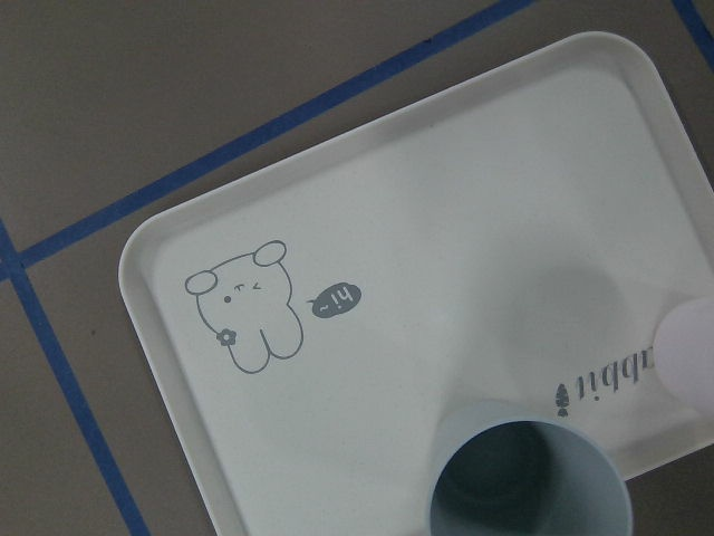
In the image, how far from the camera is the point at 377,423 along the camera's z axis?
26.5 centimetres

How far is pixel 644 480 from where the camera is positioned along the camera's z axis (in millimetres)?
260

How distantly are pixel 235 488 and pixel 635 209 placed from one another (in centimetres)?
24.8

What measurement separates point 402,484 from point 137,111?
237mm

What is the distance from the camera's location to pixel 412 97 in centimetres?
26.6

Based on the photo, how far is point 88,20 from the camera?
27.4cm

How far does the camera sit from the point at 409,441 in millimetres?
264

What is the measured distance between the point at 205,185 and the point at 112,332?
91mm

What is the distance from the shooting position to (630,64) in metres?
0.26

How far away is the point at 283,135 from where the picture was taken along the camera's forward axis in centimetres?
26.9

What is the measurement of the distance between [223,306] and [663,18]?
26.9 centimetres

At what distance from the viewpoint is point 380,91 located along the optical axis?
10.52 inches

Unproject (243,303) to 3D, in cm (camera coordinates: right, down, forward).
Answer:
(-5.9, 1.7, 26.8)

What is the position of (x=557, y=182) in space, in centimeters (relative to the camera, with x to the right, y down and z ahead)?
(10.1, -4.5, 26.3)

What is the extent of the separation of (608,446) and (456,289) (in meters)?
0.11

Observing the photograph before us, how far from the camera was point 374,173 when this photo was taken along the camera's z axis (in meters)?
0.27

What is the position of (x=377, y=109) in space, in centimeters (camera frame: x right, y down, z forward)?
(1.0, -8.3, 26.7)

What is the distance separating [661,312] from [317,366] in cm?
17.5
